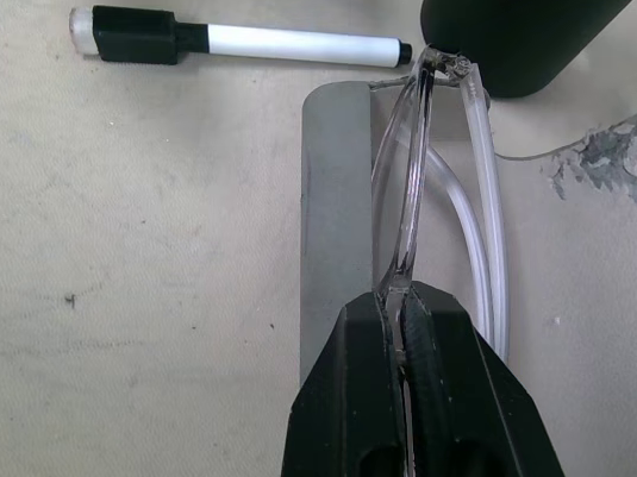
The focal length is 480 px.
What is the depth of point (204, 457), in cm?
11.8
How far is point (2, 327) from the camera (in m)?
0.122
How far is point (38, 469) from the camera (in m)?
0.111
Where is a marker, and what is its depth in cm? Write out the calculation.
Pixel: (117, 35)
Endpoints: (71, 31), (411, 50)
Size in the image = sqrt((411 - 71)**2 + (50 - 31)**2) = 341 px
Actual size ~ 11.5 cm
Depth = focal length * actual size / size in the image = 480 * 11.5 / 341 = 16.2 cm
